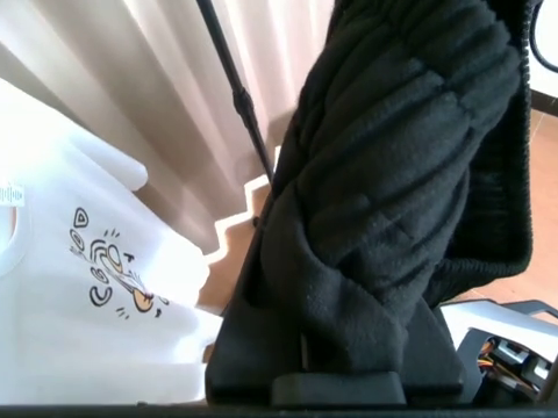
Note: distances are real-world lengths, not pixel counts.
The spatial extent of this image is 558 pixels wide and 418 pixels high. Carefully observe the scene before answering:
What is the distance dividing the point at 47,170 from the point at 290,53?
92.3cm

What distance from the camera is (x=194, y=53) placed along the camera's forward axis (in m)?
0.96

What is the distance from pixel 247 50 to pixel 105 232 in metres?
0.66

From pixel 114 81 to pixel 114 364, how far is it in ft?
1.90

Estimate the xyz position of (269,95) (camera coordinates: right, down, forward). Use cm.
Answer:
(-3.1, -38.4, 127.7)

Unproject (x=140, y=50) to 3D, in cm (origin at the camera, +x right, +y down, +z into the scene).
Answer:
(-27.2, -31.3, 74.2)

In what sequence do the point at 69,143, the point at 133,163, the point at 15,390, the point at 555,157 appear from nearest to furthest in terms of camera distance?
the point at 15,390
the point at 69,143
the point at 133,163
the point at 555,157

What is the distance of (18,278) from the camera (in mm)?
389

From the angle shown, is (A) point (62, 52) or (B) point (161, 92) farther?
(B) point (161, 92)

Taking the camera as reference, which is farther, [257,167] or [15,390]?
[257,167]

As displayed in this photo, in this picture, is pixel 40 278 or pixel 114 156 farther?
pixel 114 156

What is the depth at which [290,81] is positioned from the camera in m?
1.35

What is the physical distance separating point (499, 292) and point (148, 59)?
122.3cm

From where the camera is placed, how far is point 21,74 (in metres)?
0.58

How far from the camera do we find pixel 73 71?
0.69 m

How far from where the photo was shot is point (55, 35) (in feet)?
2.09

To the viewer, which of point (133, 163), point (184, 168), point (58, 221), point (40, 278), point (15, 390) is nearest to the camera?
point (15, 390)

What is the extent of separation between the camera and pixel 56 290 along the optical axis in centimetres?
43.8

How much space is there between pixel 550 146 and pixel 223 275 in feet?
4.37

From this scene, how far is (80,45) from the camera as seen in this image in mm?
691

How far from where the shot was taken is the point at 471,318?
95.4 cm

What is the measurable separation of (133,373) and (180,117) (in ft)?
2.09

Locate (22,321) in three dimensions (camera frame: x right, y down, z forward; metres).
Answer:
(-0.254, 0.112, 0.374)
